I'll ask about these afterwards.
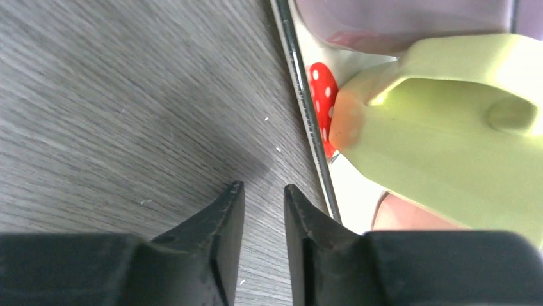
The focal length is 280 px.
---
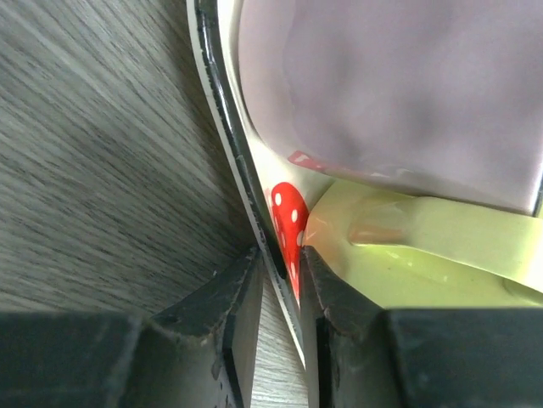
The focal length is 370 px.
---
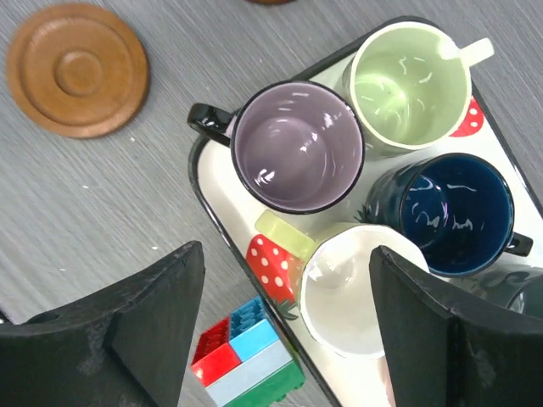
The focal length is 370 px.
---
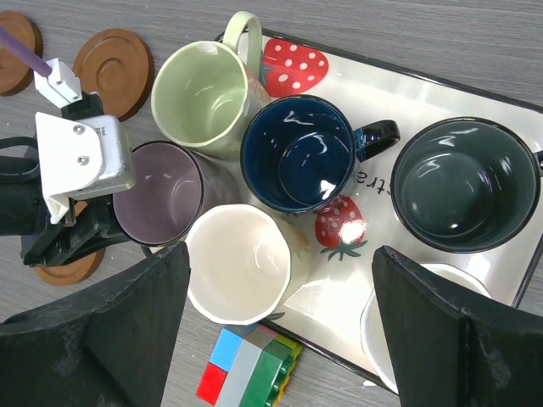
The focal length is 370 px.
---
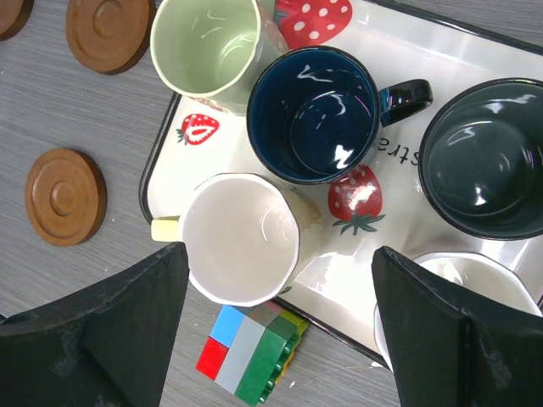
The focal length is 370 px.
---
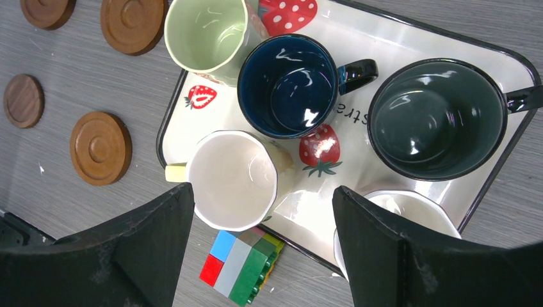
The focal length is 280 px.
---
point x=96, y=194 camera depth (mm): 421
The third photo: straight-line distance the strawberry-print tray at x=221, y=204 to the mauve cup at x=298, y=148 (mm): 82
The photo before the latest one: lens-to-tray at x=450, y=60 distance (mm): 282
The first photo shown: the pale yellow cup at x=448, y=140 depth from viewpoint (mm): 112
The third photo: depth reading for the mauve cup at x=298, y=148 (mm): 315
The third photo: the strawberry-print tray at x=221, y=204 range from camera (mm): 325
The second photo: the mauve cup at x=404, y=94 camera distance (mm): 81
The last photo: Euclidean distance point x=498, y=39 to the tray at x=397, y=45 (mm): 88
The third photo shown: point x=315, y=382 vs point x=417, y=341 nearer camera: point x=417, y=341
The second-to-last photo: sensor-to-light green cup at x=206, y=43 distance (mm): 311
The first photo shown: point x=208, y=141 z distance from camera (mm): 130
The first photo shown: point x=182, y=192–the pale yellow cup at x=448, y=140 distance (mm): 117
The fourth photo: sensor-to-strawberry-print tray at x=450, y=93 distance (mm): 315
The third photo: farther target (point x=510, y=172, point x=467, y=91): point x=510, y=172
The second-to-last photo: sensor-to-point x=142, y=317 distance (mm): 103
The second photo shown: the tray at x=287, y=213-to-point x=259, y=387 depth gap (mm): 25
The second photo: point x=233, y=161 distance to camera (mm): 115
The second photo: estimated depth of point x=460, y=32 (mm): 69
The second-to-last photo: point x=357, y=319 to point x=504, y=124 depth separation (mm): 53
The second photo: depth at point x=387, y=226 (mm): 110
